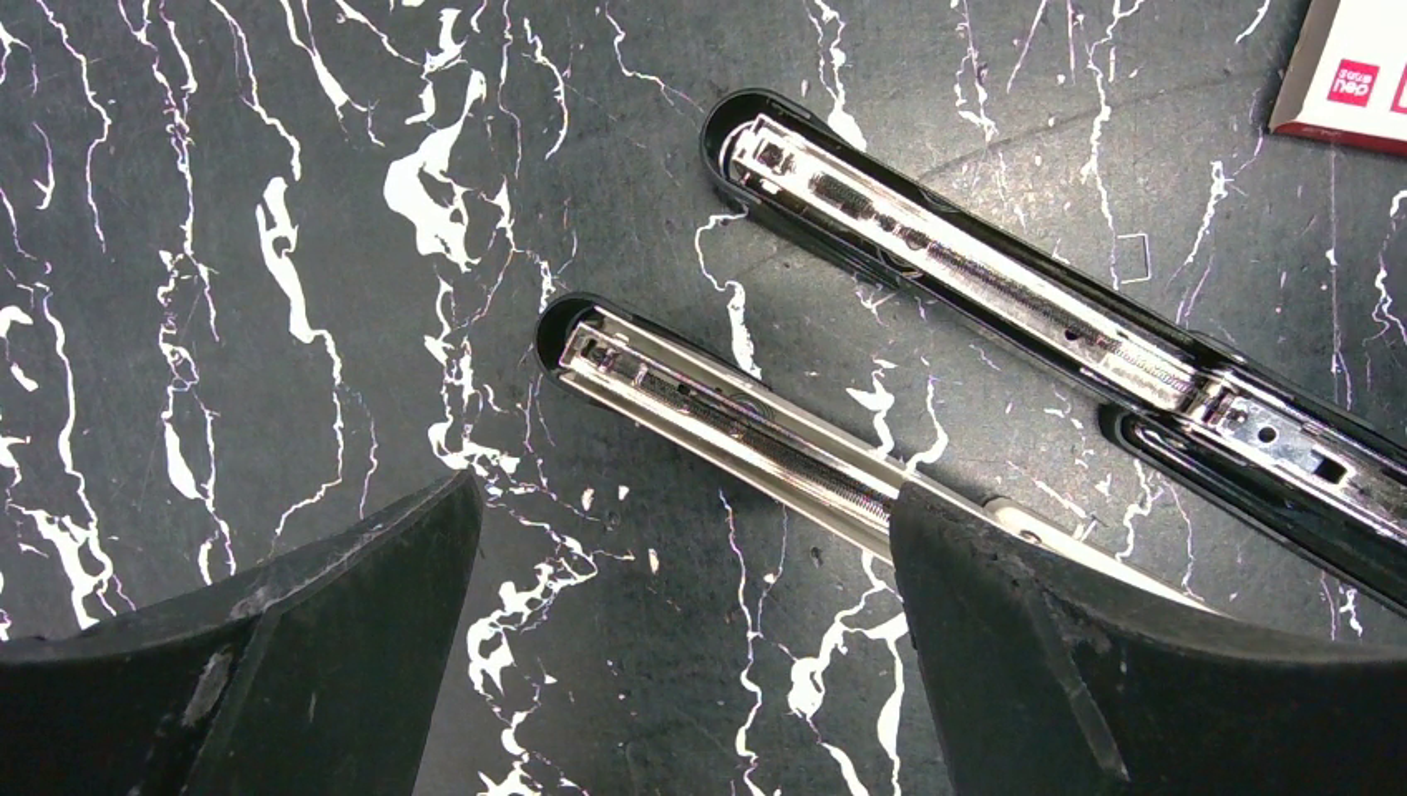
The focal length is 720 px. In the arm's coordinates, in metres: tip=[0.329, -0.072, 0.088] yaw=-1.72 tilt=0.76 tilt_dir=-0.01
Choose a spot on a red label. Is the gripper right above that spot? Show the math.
Red label: at (1356, 75)
Where the gripper would land: (705, 444)
Gap right in the picture ≈ 0.160 m
Gap up in the picture ≈ 0.096 m
Picture right, in the arm's axes = (cos(yaw), sin(yaw)) = (cos(-1.72), sin(-1.72)) = (-0.149, -0.989)
Picture up, in the arm's axes = (-sin(yaw), cos(yaw)) = (0.989, -0.149)
Move = gap right * picture right + gap up * picture up = 0.160 * (-0.149, -0.989) + 0.096 * (0.989, -0.149) = (0.071, -0.173) m
New position = tip + move = (0.329, -0.072) + (0.071, -0.173) = (0.400, -0.245) m
Distance to move = sqrt(0.071^2 + (-0.173)^2) = 0.187 m
Lined up (within 0.02 m)? 0.187 >= 0.02, so no
